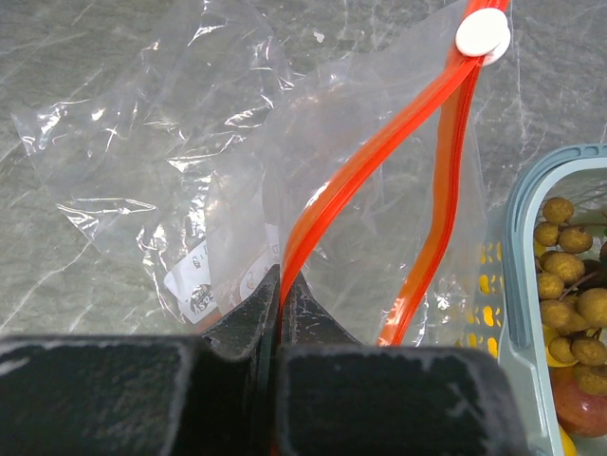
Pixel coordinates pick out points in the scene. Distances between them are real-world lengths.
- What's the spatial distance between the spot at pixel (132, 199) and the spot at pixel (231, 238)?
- That's roughly 9.8 cm.
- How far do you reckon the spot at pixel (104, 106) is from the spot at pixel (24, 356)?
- Best guess: 37.3 cm.
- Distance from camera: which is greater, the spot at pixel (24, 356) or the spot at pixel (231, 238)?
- The spot at pixel (231, 238), by depth.
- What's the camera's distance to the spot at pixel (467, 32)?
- I'd say 12.5 cm.
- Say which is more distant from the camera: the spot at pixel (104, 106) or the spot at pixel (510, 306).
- The spot at pixel (104, 106) is farther.
